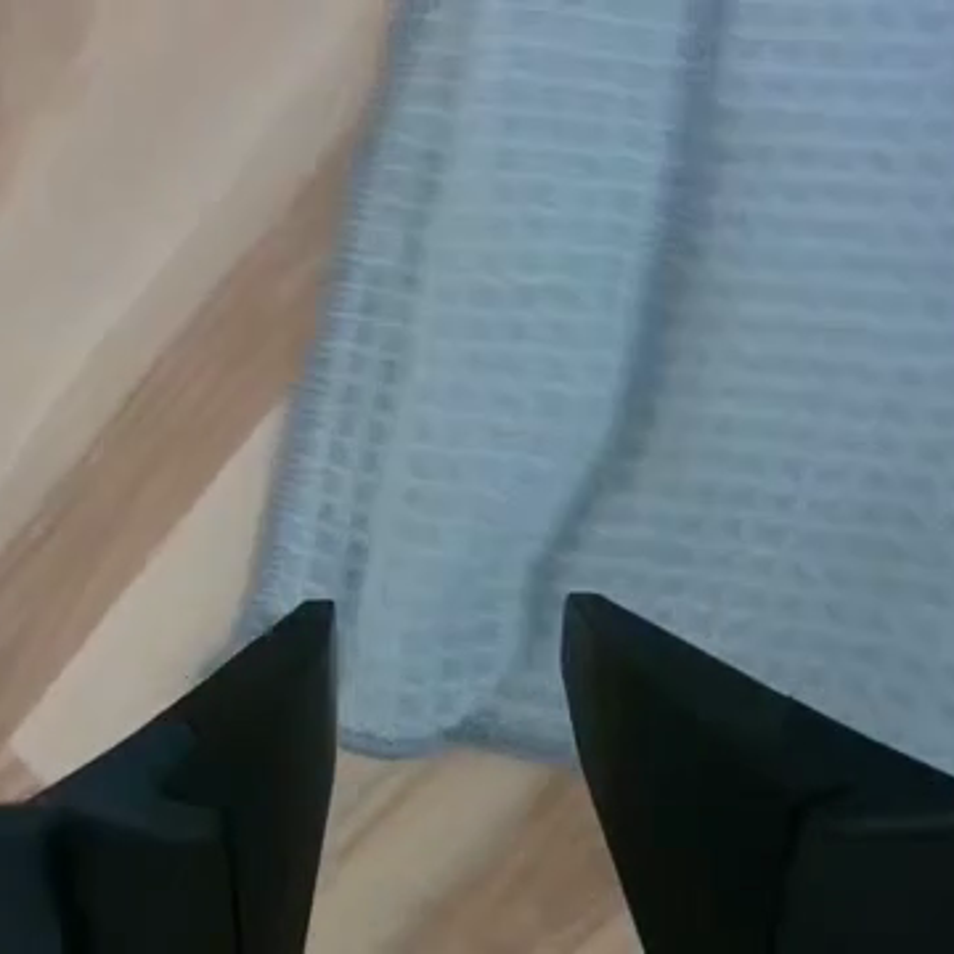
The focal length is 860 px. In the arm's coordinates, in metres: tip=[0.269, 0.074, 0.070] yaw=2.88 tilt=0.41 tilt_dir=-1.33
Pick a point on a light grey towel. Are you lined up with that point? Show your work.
Light grey towel: at (743, 319)
Spot straight below the gripper: (487, 576)
Offset right in the image ~ 0.052 m
Offset up in the image ~ 0.052 m
Image right, in the arm's axes = (cos(yaw), sin(yaw)) = (cos(2.88), sin(2.88)) = (-0.966, 0.259)
Image up, in the arm's axes = (-sin(yaw), cos(yaw)) = (-0.259, -0.966)
Move = offset right * image right + offset up * image up = 0.052 * (-0.966, 0.259) + 0.052 * (-0.259, -0.966) = (-0.064, -0.037) m
Goal = tip + move = (0.269, 0.074) + (-0.064, -0.037) = (0.205, 0.037) m
Length of the move = sqrt((-0.064)**2 + (-0.037)**2) = 0.074 m
Lined up (within 0.02 m)? 0.074 >= 0.02, so no
